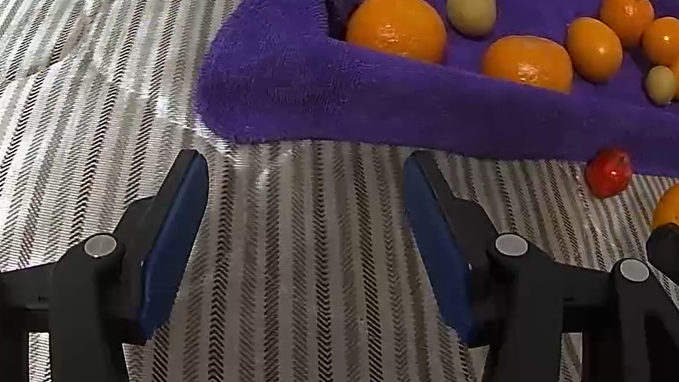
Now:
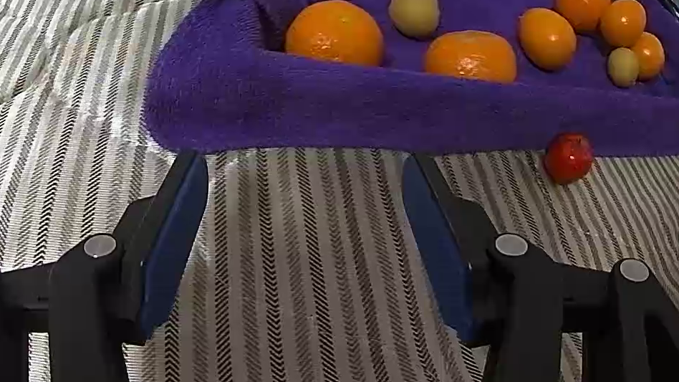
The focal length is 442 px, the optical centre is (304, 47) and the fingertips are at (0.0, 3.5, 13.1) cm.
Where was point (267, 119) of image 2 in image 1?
[328, 111]
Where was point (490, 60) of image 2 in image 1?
[550, 68]
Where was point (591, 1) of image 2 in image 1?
[636, 16]
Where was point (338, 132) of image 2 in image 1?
[399, 130]
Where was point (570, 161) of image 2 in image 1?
[611, 176]
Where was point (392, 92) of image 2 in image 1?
[455, 93]
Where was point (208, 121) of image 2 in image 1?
[266, 109]
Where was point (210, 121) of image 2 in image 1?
[268, 109]
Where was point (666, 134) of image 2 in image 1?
out of view
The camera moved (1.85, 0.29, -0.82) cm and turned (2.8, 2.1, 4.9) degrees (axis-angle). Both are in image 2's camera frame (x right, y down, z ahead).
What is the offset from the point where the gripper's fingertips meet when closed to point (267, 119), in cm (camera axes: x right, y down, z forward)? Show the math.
Same point in image 1: (328, 111)
Lens distortion: small
With the camera's turn undone = (328, 111) rotated by (-2.8, -2.1, -4.9) degrees = (318, 131)
Shift in x = 318 - 267 = 51 px
Pixels from centre = 318 - 304 = 14 px
Depth = (focal length * move right - pixels from centre * move ahead) / shift = (442 * 1.85 - 14 * (-0.82)) / 51 = (817.7 - (-11.48)) / 51 = 829.18 / 51 = 16.3 cm
Right of the camera = (x - centre x) * depth / focal length = (267 - 304) * 16.3 / 442 = -1.4 cm
Down from the camera = (y - centre y) * depth / focal length = (119 - 47) * 16.3 / 442 = 2.7 cm
Offset = (right, down, depth) - fingertips = (-1.4, 2.7, 16.3) - (0.0, 3.5, 13.1) = (-1.4, -0.8, 3.2) cm
Between the fingers? no
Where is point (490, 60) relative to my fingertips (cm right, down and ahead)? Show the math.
Same point in image 1: (550, 68)
Lens distortion: too large to triangulate
Estimated depth: about 17.6 cm
Right of the camera: about 7.9 cm
Down from the camera: about 0.6 cm
Offset = (right, down, depth) - fingertips = (7.9, 0.6, 17.6) - (0.0, 3.5, 13.1) = (7.9, -2.9, 4.5) cm
Between the fingers? no
